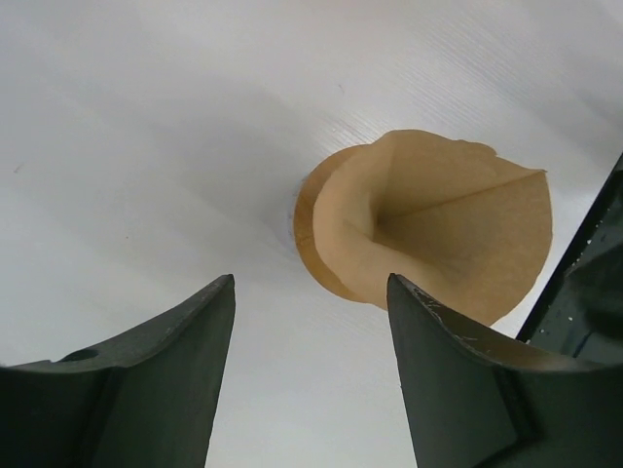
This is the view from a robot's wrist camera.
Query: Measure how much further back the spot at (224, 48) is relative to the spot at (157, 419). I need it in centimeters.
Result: 28.7 centimetres
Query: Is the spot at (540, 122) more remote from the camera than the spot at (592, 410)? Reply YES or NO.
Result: YES
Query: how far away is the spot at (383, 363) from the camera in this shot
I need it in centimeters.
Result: 40.5 centimetres
